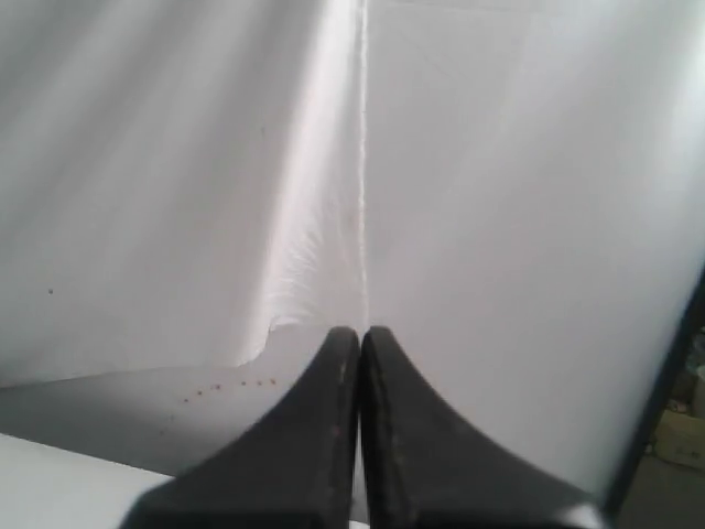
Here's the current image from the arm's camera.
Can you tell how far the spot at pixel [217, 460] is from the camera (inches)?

2.6

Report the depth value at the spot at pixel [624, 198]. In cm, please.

64.3

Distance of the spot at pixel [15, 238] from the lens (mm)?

762

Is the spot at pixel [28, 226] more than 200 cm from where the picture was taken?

No.

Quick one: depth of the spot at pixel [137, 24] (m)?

0.683

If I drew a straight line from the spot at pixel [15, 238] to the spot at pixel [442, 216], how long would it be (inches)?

23.1

